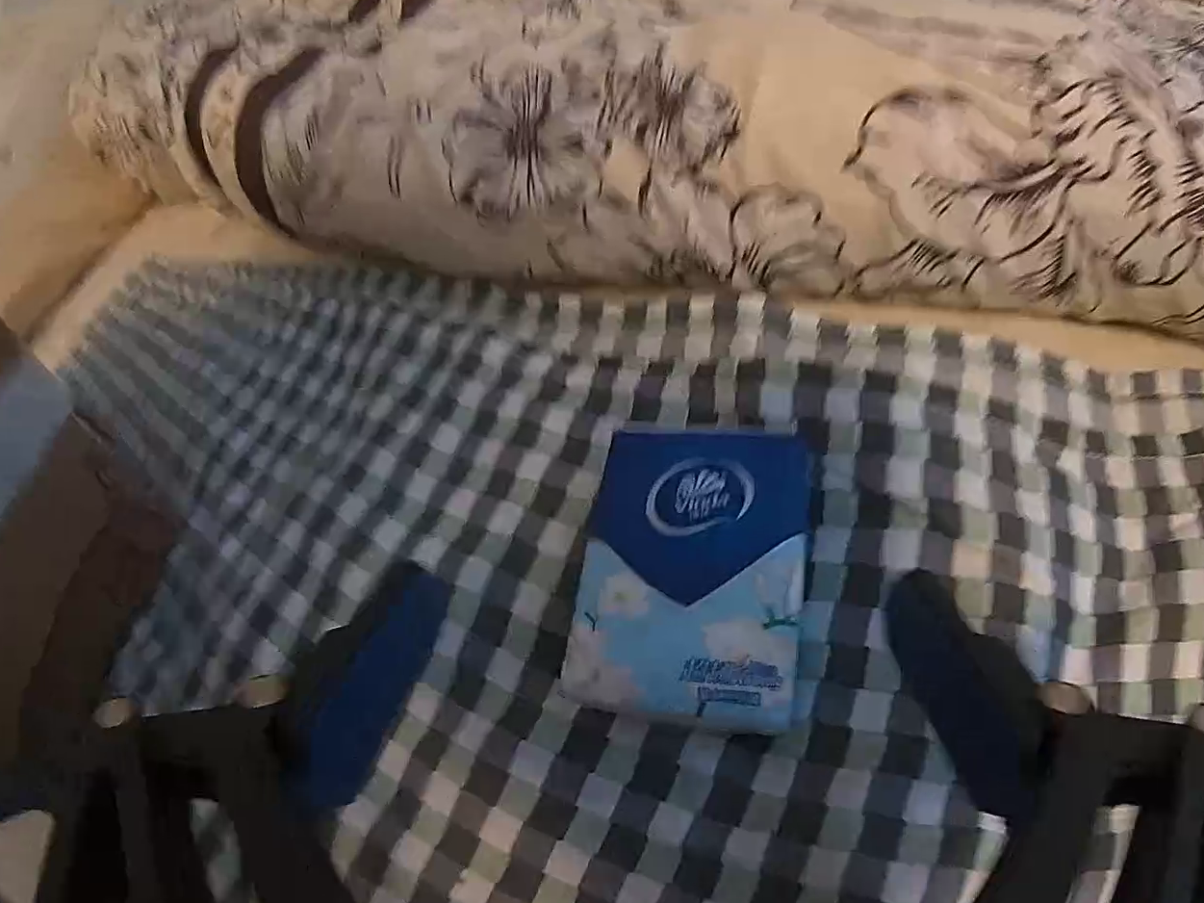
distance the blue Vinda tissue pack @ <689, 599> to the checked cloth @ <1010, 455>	9 centimeters
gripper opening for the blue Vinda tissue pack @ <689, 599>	5 centimeters
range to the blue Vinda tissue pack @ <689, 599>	13 centimeters
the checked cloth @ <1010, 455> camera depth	14 centimeters
